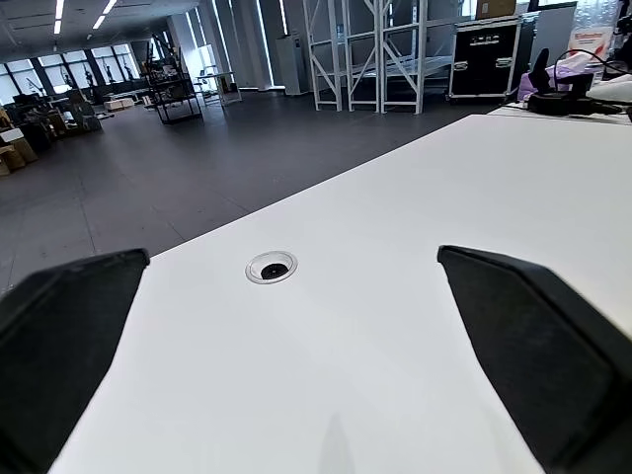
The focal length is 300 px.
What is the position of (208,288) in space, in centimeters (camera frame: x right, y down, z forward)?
(-12.6, 4.7, 35.7)

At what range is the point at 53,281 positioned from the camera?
0.203 feet

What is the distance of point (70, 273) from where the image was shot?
0.07m

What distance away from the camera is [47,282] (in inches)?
2.40

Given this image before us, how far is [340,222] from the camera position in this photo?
456mm

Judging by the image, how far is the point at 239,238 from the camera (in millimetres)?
451

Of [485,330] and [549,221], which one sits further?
[549,221]

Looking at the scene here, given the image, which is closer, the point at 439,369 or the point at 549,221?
the point at 439,369

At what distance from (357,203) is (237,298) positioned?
10.56 inches

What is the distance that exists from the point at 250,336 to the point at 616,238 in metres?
0.41

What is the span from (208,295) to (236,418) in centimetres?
16.1

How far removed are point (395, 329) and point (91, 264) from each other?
0.24 metres

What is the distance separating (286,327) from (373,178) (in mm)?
405

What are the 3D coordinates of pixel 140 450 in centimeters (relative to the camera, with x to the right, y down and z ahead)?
(-11.9, 13.9, 20.5)

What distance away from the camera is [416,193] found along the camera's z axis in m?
0.51

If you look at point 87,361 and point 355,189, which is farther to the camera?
point 355,189

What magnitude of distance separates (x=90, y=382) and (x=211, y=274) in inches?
12.54

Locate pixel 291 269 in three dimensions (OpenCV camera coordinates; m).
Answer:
(-0.028, 0.024, 0.367)

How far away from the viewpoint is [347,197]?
1.739 ft

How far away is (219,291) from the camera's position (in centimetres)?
34.8

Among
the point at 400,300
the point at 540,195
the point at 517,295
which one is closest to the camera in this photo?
the point at 517,295

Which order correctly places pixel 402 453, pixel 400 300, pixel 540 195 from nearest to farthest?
pixel 402 453 < pixel 400 300 < pixel 540 195

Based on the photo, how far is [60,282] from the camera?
0.06m
